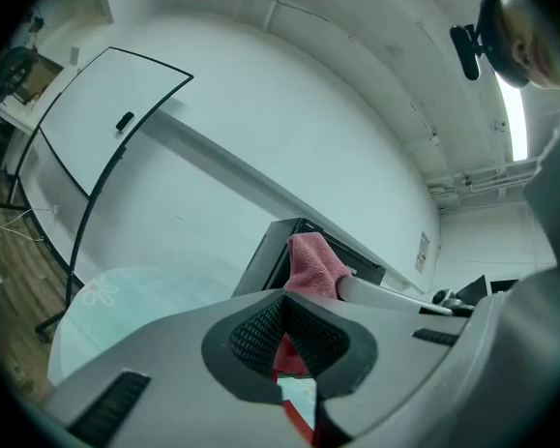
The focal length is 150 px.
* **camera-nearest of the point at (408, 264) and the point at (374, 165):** The point at (374, 165).
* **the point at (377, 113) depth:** 1.249 meters.
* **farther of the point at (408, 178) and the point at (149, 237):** The point at (408, 178).
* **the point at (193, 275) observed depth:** 0.713 meters.
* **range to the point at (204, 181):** 0.817 meters.
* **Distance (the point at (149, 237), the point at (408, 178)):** 2.519 meters.
